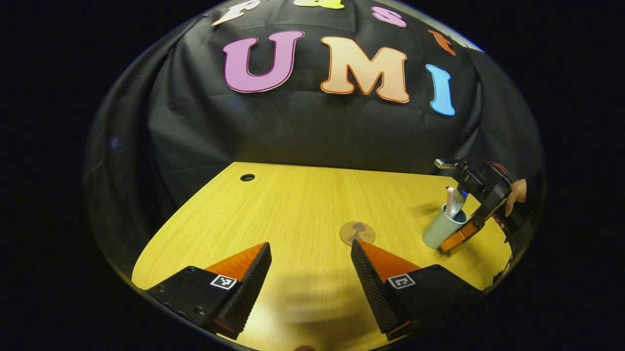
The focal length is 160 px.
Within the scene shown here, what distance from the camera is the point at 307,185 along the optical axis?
0.515 meters

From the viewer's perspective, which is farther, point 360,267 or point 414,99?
point 414,99

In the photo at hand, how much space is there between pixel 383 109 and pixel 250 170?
0.578 m

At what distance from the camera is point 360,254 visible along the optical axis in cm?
11.5

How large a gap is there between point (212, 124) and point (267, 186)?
0.384 m

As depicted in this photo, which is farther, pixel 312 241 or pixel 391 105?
pixel 391 105

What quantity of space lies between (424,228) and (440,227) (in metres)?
0.126

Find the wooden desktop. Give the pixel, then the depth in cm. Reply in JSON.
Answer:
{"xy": [302, 205], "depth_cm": 42.2}

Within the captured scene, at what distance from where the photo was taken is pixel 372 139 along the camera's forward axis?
1.856ft

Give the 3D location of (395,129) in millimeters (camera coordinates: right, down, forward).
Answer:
(328, -219, 527)

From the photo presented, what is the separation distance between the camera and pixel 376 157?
2.003 ft

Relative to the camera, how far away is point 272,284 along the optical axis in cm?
20.6

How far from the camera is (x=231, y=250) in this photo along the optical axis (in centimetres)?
26.5

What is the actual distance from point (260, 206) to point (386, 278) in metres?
0.380

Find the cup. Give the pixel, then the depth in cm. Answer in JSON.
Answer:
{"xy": [441, 228], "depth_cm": 24.1}

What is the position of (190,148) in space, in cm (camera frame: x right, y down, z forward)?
(-52.3, -14.2, 51.0)

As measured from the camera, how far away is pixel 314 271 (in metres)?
0.242

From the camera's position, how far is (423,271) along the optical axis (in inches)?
2.53

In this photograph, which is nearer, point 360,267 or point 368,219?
point 360,267
